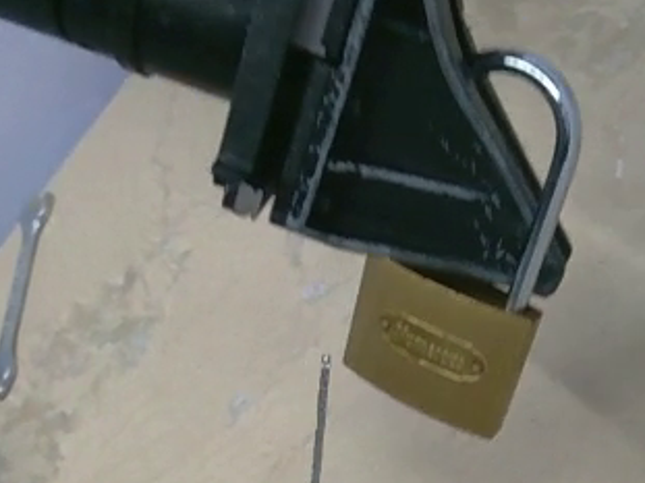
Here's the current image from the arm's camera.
- How far away does point (393, 285) sit from the point where this was shot? Tell me briefly.
- The z-distance from the camera to point (393, 285) is 0.279 m.
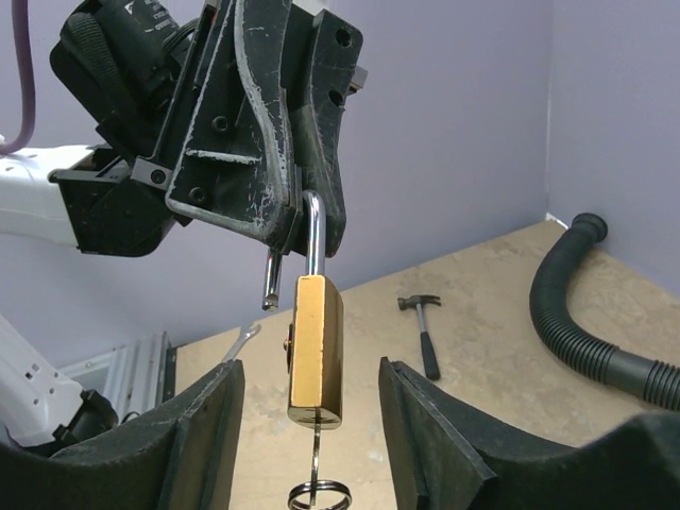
- How far away does point (251, 316) sit from the point where this was shot? Tell me briefly.
- The z-distance from the camera to point (251, 316) is 0.827 m.
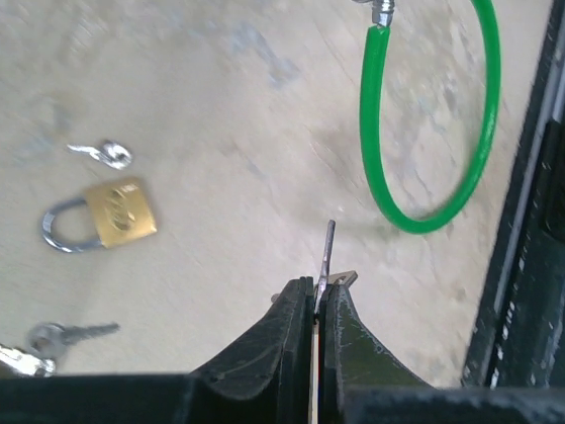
- How far away does point (254, 112) sit from the point where this was shot? Tell me briefly.
- The z-distance from the camera to point (254, 112) is 0.328 m.
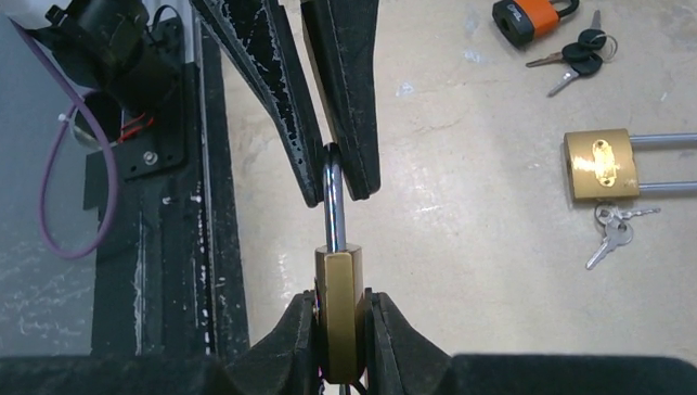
- How far away does point (375, 178) sit from the point where this was shot? Tell me briefly.
- The z-distance from the camera to point (375, 178) is 0.128 m.
